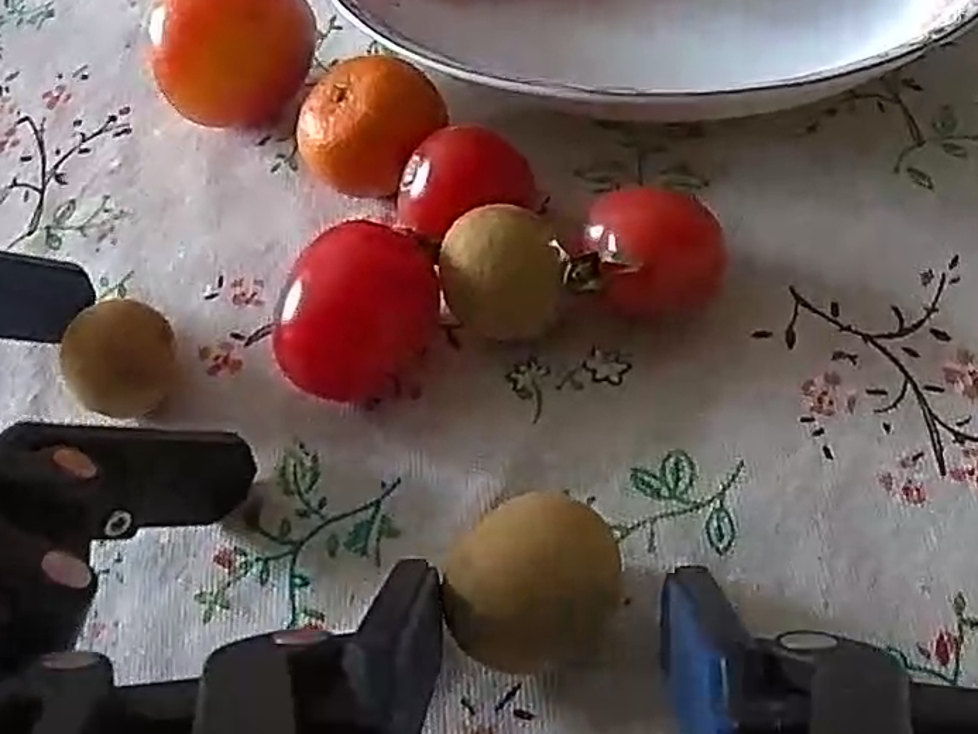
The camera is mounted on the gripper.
Planning a pinch grasp: is the large red fruit at column 354, row 316 narrower than the 7cm finger gap? Write 1 for yes and 0 for no. 1
distance from camera to the large red fruit at column 354, row 316? Estimated at 18.9cm.
